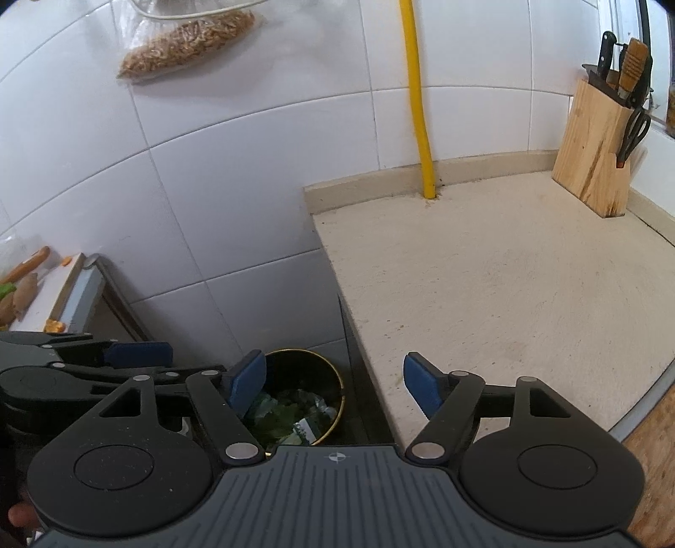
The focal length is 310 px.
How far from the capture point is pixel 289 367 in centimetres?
64.9

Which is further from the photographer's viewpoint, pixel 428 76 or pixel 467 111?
pixel 467 111

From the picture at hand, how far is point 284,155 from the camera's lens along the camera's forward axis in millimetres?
417

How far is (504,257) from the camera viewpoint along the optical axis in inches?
13.21

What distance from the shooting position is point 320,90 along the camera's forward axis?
369mm

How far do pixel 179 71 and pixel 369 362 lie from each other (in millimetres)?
419

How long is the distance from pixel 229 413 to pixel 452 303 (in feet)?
0.87

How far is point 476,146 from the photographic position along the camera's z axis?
0.47m

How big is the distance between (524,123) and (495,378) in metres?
0.50

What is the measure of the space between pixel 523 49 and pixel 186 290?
0.75 metres

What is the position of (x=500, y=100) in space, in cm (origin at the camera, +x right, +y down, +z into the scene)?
(28.4, -32.6, 42.2)

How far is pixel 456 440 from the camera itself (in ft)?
0.20

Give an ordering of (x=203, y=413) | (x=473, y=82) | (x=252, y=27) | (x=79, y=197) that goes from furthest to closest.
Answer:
(x=473, y=82) → (x=79, y=197) → (x=252, y=27) → (x=203, y=413)

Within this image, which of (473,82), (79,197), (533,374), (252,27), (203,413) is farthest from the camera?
(473,82)

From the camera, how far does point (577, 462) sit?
0.04 meters

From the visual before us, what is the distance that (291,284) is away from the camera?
22.08 inches

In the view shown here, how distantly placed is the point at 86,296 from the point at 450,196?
57.7 centimetres

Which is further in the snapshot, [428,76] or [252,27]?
[428,76]

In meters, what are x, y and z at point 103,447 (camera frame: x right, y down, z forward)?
(-0.051, 0.035, 0.047)

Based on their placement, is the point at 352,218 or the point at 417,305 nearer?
the point at 417,305

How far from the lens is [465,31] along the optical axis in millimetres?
335

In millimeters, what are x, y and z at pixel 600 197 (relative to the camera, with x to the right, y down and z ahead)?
(431, -147, 364)

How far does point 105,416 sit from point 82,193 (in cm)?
47.8
